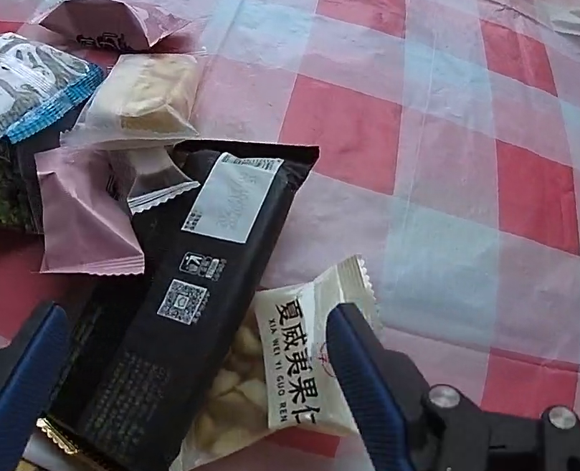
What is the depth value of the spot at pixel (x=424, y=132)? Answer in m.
0.210 m from the camera.

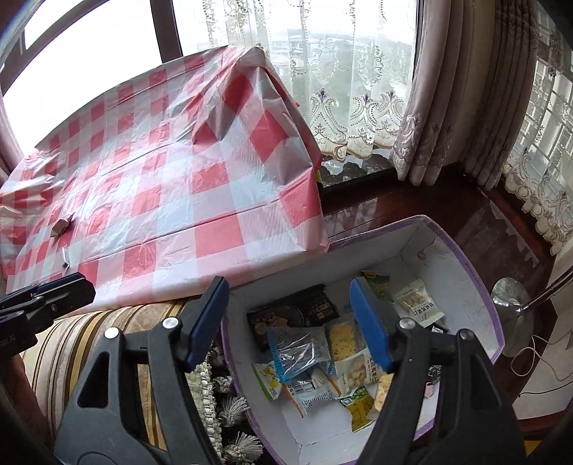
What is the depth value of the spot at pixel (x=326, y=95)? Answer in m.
0.825 m from the camera.

